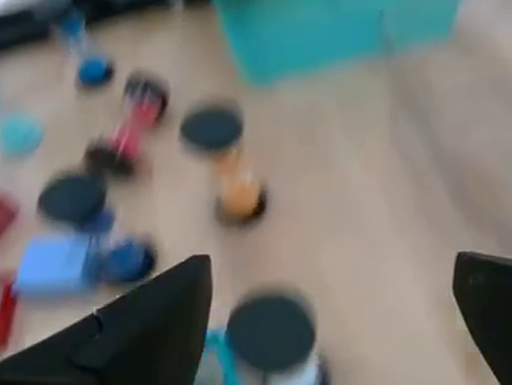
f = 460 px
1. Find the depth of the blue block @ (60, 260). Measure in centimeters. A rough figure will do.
36 cm, roughly.
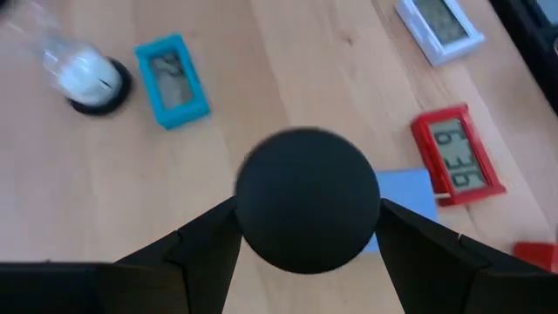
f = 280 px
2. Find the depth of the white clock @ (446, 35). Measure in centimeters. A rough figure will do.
20 cm, roughly.
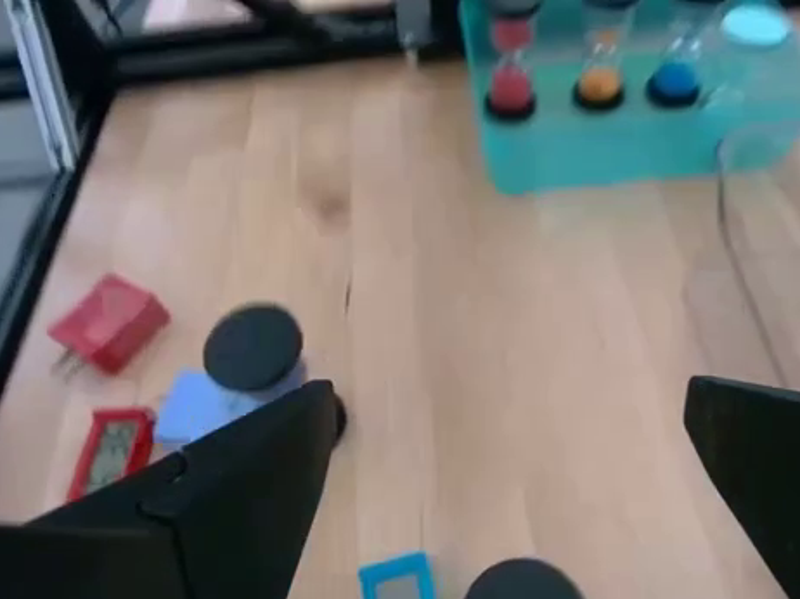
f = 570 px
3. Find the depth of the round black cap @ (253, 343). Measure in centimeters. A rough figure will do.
27 cm, roughly.
